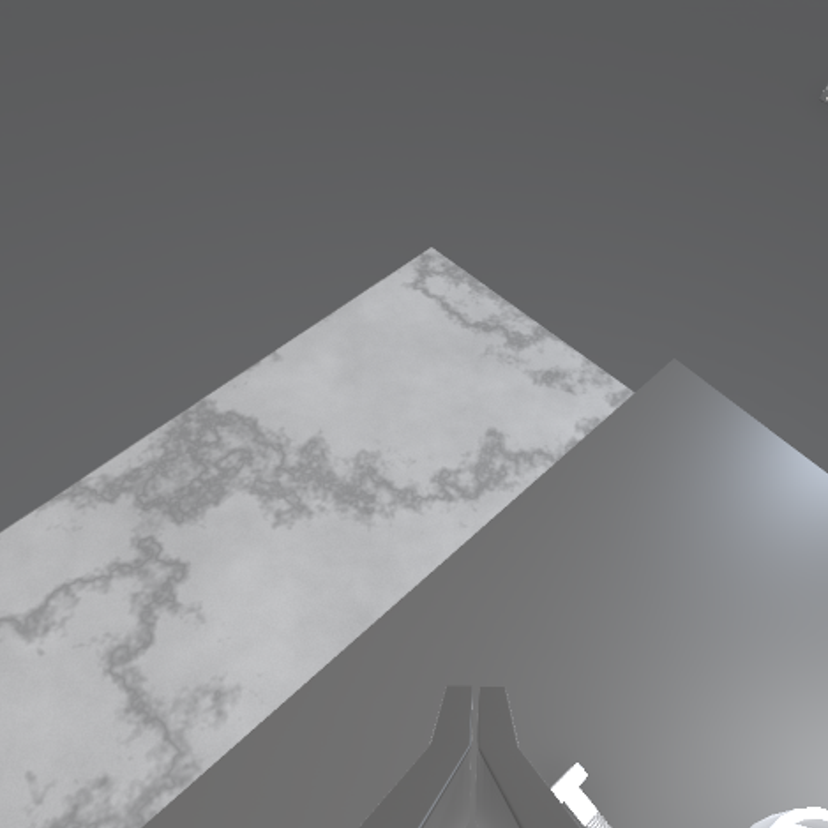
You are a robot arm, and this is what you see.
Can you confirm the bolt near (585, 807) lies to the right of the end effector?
yes

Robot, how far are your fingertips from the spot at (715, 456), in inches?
11.5 inches

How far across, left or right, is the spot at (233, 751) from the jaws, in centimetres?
9.8 centimetres to the left

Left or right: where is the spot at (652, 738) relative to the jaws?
right

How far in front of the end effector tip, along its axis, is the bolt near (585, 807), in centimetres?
10.3 centimetres

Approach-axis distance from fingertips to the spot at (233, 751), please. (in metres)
0.114 metres

